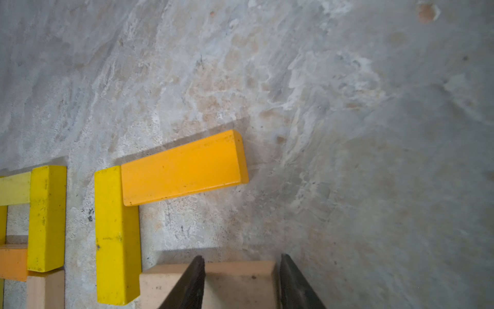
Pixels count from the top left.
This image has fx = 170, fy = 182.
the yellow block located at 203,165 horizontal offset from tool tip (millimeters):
23 left
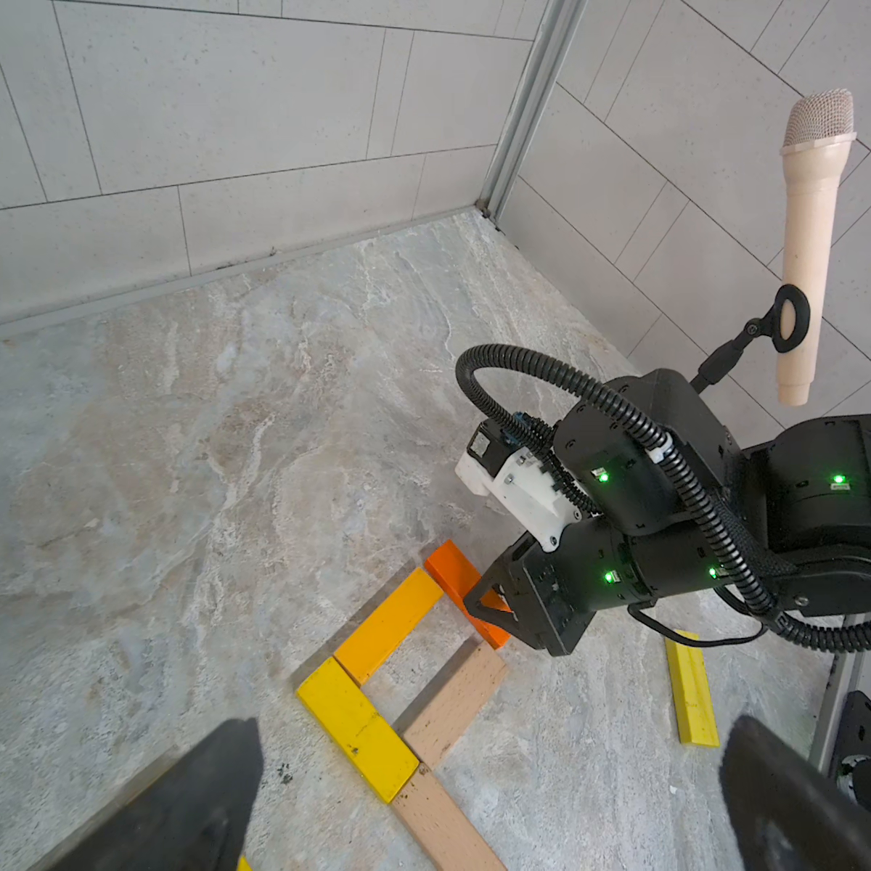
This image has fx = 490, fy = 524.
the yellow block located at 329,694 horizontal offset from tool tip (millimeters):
107 left
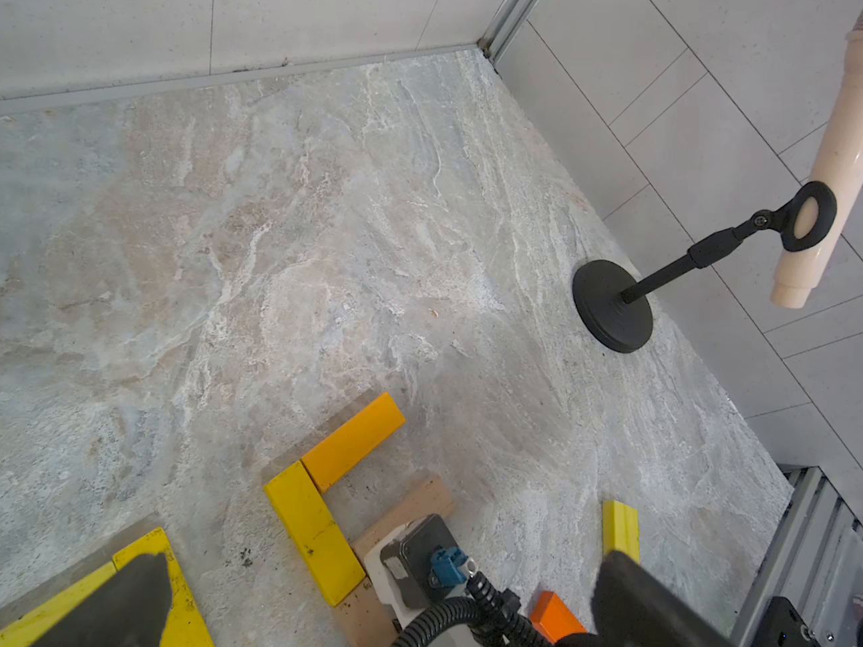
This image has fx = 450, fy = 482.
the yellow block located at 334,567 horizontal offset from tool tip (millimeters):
32 left
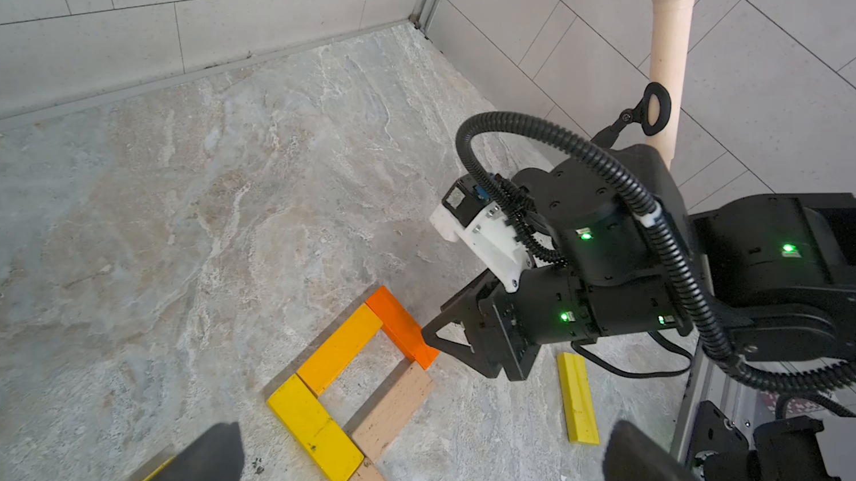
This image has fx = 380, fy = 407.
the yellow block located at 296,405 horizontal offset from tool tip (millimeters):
106 left
